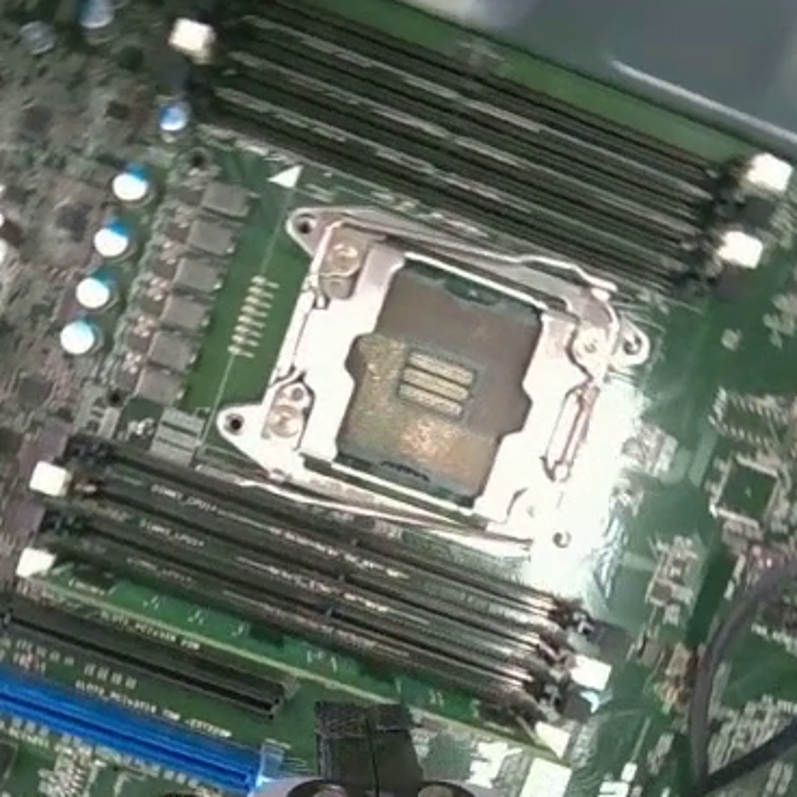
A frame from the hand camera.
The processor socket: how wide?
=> about 8.3 centimeters
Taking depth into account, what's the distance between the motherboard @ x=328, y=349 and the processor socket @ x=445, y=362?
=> about 3.2 centimeters
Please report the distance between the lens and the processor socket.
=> about 22.8 centimeters
